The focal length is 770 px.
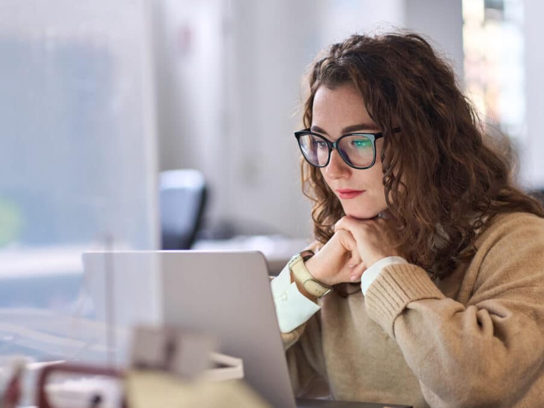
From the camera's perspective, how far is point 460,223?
126 cm

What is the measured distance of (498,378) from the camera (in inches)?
40.0

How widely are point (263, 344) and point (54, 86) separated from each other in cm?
143

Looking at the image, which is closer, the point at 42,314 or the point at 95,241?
the point at 42,314

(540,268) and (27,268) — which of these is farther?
(27,268)

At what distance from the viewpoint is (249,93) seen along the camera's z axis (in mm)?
5124

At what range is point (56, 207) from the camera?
7.20 ft

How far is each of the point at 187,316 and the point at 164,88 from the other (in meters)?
4.60

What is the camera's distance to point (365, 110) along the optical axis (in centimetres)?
126

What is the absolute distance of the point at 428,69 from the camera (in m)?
1.30

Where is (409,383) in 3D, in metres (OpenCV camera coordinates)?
(0.23, 0.30, 1.28)

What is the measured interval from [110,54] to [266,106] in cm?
272

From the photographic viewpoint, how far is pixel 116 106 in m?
2.45

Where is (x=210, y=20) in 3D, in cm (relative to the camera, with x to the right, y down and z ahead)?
(-41, -124, 516)

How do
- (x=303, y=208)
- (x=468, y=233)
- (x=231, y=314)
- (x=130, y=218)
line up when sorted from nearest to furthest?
(x=231, y=314), (x=468, y=233), (x=130, y=218), (x=303, y=208)

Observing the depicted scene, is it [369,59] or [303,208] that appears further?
[303,208]

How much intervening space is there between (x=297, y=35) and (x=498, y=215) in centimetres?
386

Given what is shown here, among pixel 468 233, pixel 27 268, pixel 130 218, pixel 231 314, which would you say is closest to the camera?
pixel 231 314

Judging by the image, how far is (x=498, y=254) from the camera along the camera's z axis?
117 centimetres

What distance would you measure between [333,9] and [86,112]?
2731 mm

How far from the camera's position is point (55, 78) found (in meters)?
2.15

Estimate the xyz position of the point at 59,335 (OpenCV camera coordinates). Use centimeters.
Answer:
(-24, 15, 89)

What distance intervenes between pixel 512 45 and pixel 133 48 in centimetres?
295
